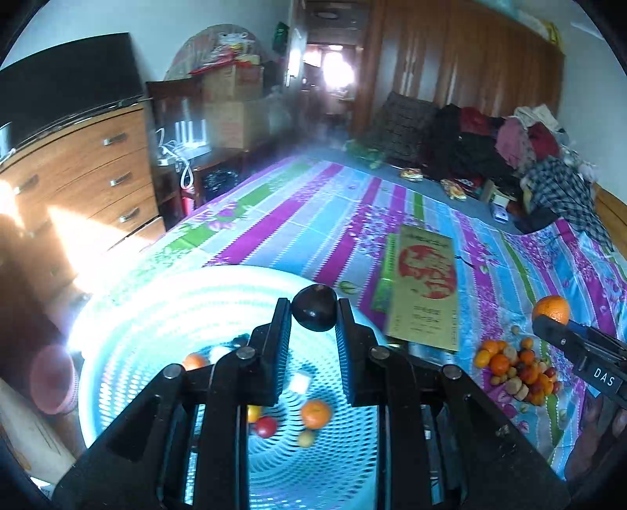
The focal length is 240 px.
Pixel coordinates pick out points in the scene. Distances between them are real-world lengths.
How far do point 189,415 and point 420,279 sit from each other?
37.2 cm

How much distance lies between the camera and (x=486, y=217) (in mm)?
954

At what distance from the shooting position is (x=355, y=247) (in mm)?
589

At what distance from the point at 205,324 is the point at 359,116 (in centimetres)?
206.6

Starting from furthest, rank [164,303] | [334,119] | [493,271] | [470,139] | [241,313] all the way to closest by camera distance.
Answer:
[334,119] > [470,139] > [493,271] > [241,313] > [164,303]

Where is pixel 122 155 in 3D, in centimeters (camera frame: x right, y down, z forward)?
(-77.8, -39.3, 72.0)

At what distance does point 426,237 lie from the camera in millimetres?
427

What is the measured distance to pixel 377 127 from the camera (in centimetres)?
174.9

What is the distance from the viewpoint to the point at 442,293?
0.34 metres

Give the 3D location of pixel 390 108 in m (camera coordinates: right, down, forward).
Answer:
(0.658, -1.154, 1.637)

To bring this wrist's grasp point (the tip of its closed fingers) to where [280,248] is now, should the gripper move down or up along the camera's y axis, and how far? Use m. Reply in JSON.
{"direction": "up", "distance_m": 0.040}

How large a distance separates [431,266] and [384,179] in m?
0.74

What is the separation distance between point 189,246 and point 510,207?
5.757ft

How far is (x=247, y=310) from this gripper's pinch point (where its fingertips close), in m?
0.23

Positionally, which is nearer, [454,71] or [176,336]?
[176,336]

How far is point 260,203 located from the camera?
683mm

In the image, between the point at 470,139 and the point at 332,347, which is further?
the point at 470,139

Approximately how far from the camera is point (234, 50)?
1.16 metres

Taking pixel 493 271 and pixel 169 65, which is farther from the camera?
pixel 169 65

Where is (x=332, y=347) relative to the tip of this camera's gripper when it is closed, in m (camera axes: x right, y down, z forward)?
(0.031, 0.094, 0.171)

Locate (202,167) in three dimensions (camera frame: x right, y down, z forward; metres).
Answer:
(-0.574, -0.442, 1.149)

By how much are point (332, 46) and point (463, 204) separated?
2.04m

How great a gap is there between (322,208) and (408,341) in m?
0.50

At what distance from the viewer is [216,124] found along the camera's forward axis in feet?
4.35

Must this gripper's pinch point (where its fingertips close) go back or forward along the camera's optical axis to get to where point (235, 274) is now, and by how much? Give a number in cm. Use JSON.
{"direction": "forward", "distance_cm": 18.6}

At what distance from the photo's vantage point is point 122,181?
769mm

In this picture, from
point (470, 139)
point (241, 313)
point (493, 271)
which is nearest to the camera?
point (241, 313)
